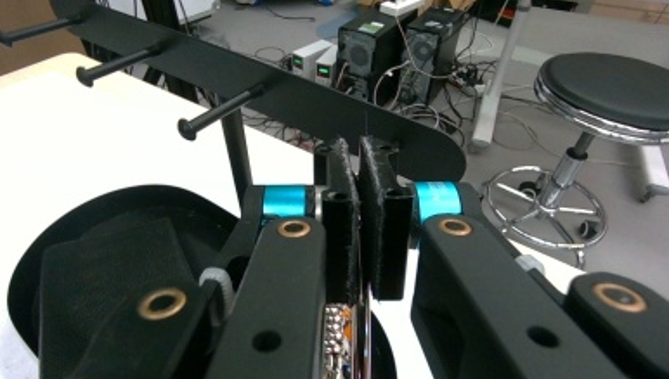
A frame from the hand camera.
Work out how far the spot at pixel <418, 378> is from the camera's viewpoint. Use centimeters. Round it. Looks like 25 centimeters.
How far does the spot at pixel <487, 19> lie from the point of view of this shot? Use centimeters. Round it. Somewhere near 255 centimeters.
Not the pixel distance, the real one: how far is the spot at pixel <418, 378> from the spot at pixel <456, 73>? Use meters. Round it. It comes to 1.85 meters.
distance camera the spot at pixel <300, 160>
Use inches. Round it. Roughly 17 inches from the viewpoint.
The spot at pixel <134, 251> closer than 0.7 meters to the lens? yes
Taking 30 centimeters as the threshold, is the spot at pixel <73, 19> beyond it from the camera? no
